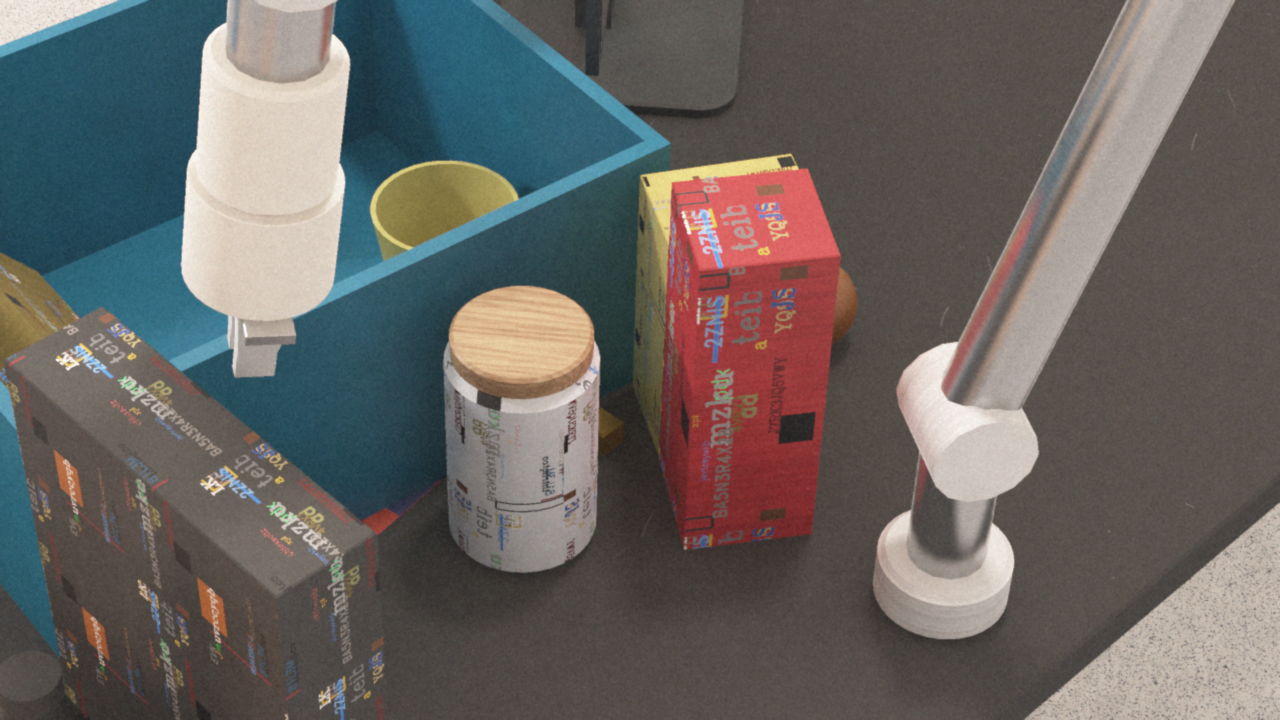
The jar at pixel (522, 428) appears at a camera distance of 135 centimetres.
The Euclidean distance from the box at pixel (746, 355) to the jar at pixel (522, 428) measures 12 centimetres.
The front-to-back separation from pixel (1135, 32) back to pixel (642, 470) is 32 centimetres.
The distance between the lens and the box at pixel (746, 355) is 135 centimetres.
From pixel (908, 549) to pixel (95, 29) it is 56 centimetres.
